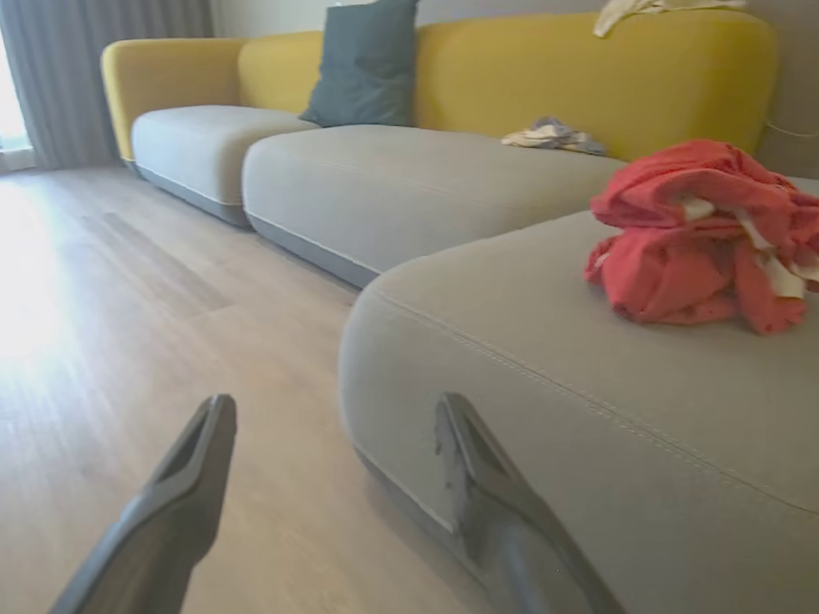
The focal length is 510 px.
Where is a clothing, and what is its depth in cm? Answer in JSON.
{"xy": [712, 234], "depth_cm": 41.8}
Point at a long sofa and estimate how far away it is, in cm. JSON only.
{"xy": [414, 178], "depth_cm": 108.8}
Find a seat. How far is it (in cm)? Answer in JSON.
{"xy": [622, 407], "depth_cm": 39.3}
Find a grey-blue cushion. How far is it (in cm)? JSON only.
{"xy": [367, 58], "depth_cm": 165.8}
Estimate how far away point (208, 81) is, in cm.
246.3
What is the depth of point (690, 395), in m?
0.39
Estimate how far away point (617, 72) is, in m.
1.17
